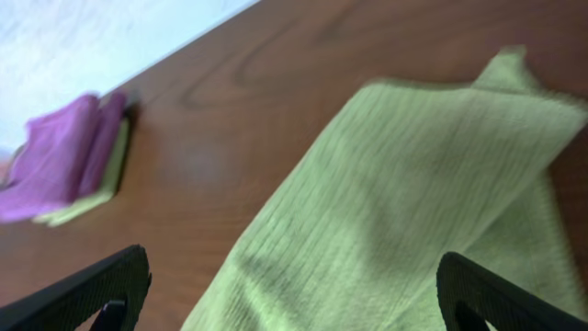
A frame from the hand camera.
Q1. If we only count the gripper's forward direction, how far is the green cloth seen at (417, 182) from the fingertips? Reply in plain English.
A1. Looks like 8.7 centimeters.

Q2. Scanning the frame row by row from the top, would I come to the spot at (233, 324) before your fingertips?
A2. No.

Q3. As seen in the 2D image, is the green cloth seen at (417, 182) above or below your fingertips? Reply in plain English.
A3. The green cloth seen at (417, 182) appears above the fingertips in the 2D image.

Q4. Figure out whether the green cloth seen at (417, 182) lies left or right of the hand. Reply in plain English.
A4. right

